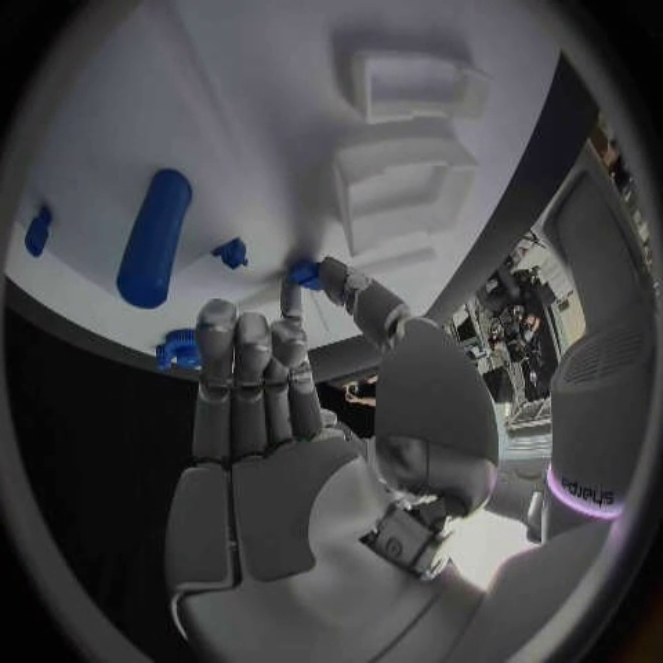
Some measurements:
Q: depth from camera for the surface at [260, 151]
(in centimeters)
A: Its depth is about 6.1 cm.
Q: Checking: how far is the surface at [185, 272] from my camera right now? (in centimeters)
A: Estimated at 10.3 cm.
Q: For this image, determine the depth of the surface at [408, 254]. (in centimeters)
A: 14.1 cm.
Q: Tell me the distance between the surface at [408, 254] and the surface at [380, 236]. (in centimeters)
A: Somewhere around 5.8 cm.
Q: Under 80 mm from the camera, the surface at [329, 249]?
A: no
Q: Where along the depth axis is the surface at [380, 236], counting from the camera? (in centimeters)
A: The camera is 9.7 cm from the surface at [380, 236].
